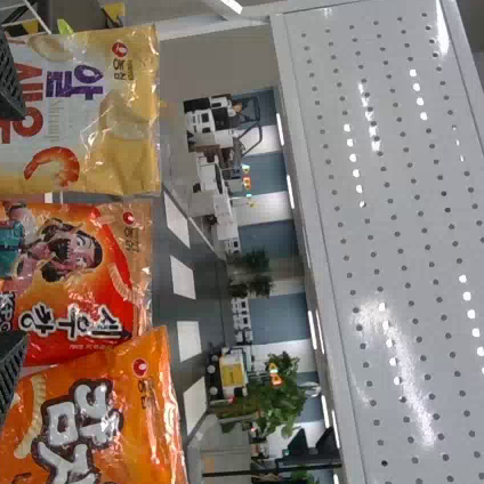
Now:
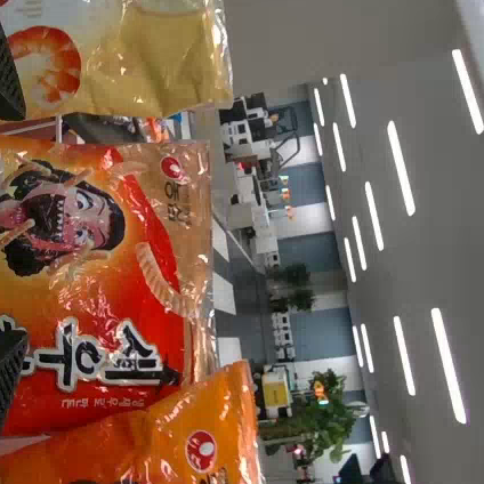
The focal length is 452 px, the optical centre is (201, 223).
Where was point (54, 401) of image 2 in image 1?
[65, 345]
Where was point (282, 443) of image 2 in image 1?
[237, 421]
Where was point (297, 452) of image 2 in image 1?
[252, 430]
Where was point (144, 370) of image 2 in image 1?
[112, 330]
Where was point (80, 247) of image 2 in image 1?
[79, 266]
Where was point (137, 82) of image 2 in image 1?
[110, 177]
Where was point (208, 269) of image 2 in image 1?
[149, 276]
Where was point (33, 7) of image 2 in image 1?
[53, 135]
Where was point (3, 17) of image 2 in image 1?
[36, 139]
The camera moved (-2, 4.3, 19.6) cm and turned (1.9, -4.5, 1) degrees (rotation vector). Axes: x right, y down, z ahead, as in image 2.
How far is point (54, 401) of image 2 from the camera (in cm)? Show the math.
Same point in image 1: (65, 345)
Lens distortion: small
Without the rotation = (65, 345) rotated by (-1.9, 4.5, -1) degrees = (104, 361)
Disparity in x = 104 - 54 = 50 px
Pixels from centre = 104 - 201 = -97 px
Depth = (focal length * move right - pixels from centre * move ahead) / disparity = (452 * (-2) - (-97) * 19.6) / 50 = (-904 - (-1901.2)) / 50 = 997.2 / 50 = 19.9 cm
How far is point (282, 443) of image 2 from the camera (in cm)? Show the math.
Same point in image 1: (237, 421)
Lens distortion: small
Without the rotation = (237, 421) rotated by (-1.9, 4.5, -1) degrees = (278, 440)
Disparity in x = 278 - 282 = -4 px, too small to triangulate
Depth ~ 585.7 cm
